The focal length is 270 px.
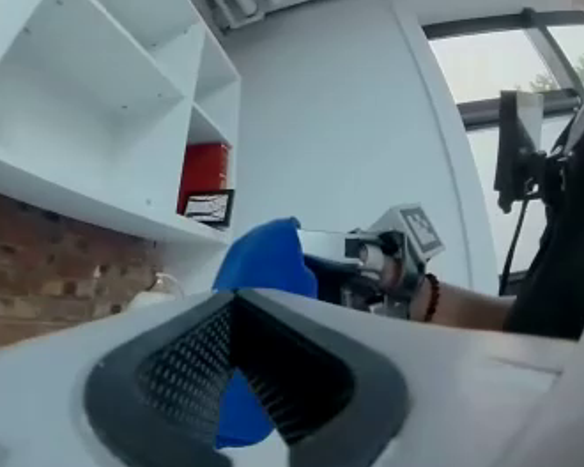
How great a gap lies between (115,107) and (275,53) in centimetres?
106.9

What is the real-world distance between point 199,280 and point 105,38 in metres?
0.695

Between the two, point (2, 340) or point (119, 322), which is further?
point (2, 340)

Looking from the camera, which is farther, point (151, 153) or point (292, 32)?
point (292, 32)

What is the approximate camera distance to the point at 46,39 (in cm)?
29.2

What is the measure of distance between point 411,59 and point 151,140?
1.229 m

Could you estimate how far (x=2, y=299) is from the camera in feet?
1.224

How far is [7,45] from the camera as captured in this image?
0.473ft

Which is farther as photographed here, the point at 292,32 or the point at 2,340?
the point at 292,32

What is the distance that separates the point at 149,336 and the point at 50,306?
687 millimetres

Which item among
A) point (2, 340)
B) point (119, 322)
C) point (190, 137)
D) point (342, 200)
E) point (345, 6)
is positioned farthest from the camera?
point (345, 6)

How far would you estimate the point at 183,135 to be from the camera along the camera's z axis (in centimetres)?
54.9

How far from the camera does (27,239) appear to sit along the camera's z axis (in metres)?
0.427

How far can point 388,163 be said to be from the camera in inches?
41.43

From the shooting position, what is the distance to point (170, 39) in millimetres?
630

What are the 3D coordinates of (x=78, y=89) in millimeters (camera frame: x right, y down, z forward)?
(-511, -332, 447)

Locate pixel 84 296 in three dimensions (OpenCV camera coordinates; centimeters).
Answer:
(-53.4, 20.0, 59.1)

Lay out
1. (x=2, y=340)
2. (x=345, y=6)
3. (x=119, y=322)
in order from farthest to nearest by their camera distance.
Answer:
1. (x=345, y=6)
2. (x=2, y=340)
3. (x=119, y=322)

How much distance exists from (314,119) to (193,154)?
0.627 meters

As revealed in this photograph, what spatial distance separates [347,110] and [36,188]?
1168 millimetres

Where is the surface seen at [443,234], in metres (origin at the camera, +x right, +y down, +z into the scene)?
(0.546, 0.022, 0.965)

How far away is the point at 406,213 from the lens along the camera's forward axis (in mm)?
283

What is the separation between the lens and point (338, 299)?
26.2cm
